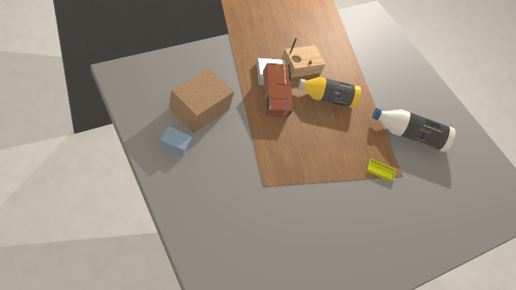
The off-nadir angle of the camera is 35 deg.
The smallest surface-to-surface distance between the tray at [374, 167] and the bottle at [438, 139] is 0.097 m.
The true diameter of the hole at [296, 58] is 0.027 m.
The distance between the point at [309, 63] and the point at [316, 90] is 0.097 m.
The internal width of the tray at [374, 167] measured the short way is 0.030 m.
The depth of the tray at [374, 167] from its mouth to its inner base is 0.008 m.
